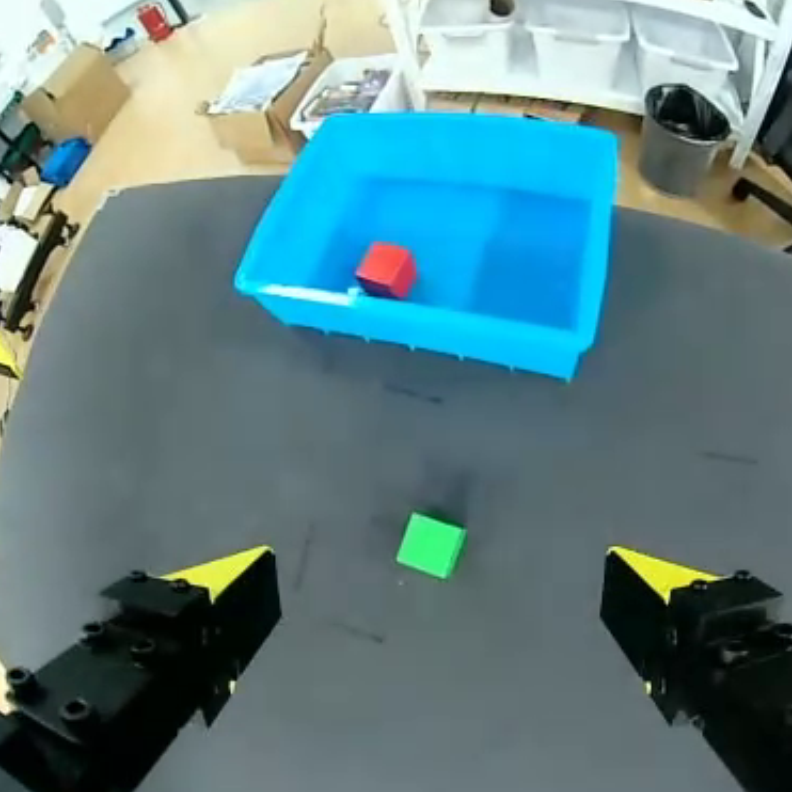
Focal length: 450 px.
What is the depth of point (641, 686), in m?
0.22
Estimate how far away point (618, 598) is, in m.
0.10
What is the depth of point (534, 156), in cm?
29.3
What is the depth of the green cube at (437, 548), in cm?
24.5
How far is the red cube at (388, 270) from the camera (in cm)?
30.5
